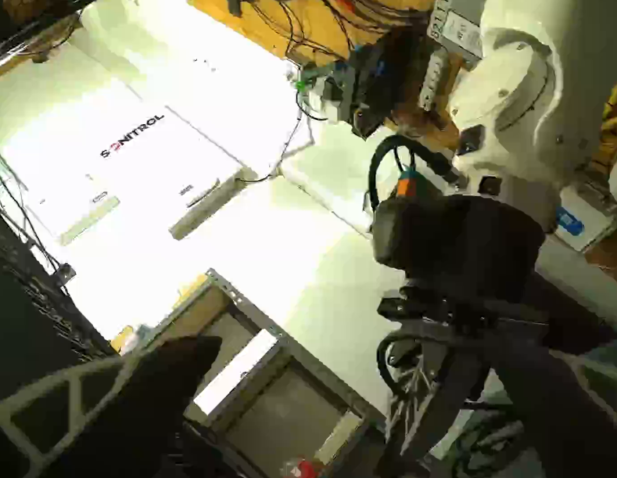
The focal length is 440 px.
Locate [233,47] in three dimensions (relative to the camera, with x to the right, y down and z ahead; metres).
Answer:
(-0.373, -0.928, 2.079)

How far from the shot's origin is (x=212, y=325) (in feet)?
6.07

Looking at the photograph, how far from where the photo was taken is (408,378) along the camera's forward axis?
0.867 feet

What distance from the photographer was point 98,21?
255.4 cm

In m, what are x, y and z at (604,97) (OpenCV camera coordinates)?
(0.193, -0.093, 0.255)

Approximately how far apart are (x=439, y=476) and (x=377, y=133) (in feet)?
4.61

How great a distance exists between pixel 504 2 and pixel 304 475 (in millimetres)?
1417

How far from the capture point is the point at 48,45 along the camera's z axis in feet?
8.96

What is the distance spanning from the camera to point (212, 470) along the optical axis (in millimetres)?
577

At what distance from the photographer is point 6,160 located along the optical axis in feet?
7.49

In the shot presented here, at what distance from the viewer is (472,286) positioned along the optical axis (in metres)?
0.24

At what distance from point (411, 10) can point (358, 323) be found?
1237 millimetres

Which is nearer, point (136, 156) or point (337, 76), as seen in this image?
point (337, 76)

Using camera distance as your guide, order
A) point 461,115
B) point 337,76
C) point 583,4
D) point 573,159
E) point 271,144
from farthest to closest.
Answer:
point 271,144 → point 337,76 → point 461,115 → point 573,159 → point 583,4

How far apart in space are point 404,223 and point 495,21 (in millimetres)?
175

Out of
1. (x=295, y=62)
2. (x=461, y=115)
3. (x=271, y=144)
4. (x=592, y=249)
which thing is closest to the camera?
(x=461, y=115)

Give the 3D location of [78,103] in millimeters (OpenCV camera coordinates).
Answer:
(-1346, -780, 2492)

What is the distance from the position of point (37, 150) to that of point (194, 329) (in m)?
1.44

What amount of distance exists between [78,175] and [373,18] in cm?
169.5

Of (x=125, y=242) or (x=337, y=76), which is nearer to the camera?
(x=337, y=76)

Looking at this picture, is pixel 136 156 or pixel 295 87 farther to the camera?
pixel 136 156

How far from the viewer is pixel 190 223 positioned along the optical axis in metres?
2.10

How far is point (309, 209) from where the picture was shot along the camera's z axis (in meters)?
2.16
